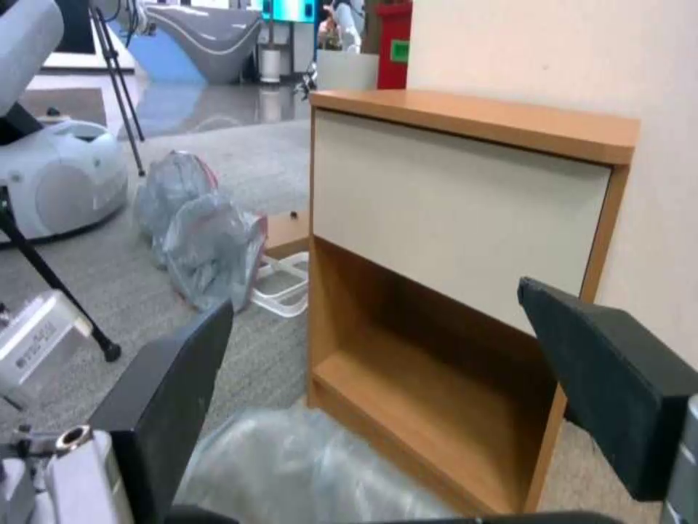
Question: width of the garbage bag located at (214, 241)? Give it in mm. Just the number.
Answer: 242

